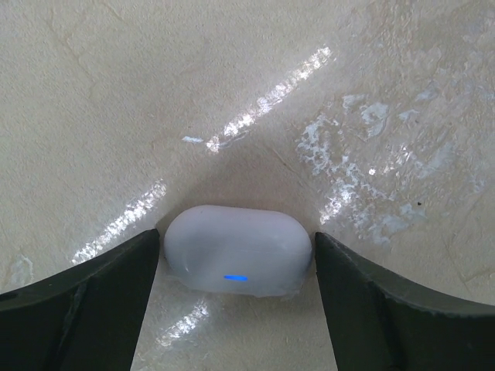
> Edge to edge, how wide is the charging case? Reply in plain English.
The charging case is approximately 1.5 inches in width.
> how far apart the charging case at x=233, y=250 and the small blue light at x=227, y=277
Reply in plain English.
In the real scene, the charging case at x=233, y=250 and the small blue light at x=227, y=277 are separated by 0.5 inches, point to point.
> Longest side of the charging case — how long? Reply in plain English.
The overall length of the charging case works out to 2.7 inches.
